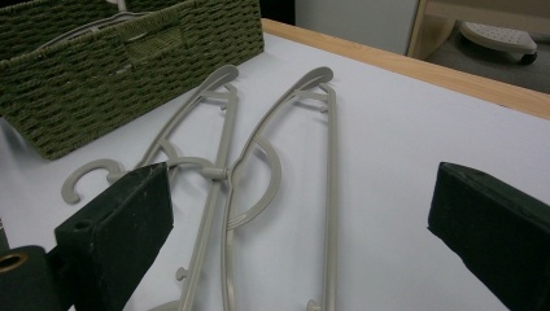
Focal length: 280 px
Camera distance of pixel [376, 25]? Roughly 141.7cm from the viewpoint.
Camera distance of pixel [341, 134]? Roughly 33.9cm from the viewpoint.
Camera distance of pixel [402, 214]? Roughly 25.5cm from the viewpoint.
